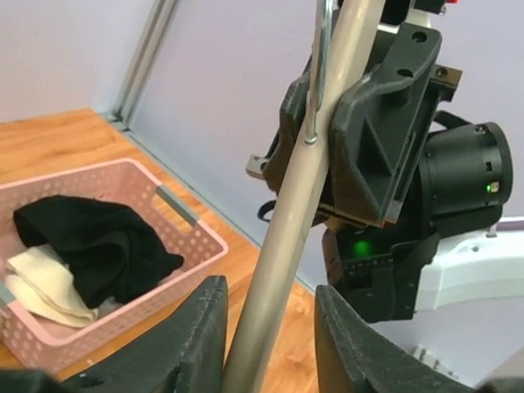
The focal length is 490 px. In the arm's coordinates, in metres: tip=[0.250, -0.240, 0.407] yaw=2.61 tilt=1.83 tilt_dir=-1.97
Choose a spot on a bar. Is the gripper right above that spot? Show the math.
Bar: pixel (287, 215)
Going straight down, the gripper lands at: (274, 292)
Gap right in the picture ~ -0.005 m (as if seen from straight overhead; perspective puts the point's pixel right of the landing spot)
Gap up in the picture ~ 0.016 m
Picture right, in the arm's axes = (cos(yaw), sin(yaw)) = (cos(2.61), sin(2.61)) = (-0.862, 0.507)
Picture up, in the arm's axes = (-sin(yaw), cos(yaw)) = (-0.507, -0.862)
Move = gap right * picture right + gap up * picture up = -0.005 * (-0.862, 0.507) + 0.016 * (-0.507, -0.862) = (-0.004, -0.016) m
Target = tip + move = (0.250, -0.240) + (-0.004, -0.016) = (0.246, -0.256) m
Distance to move = sqrt((-0.004)**2 + (-0.016)**2) = 0.016 m
Lined up (within 0.02 m)? 0.016 < 0.02, so yes
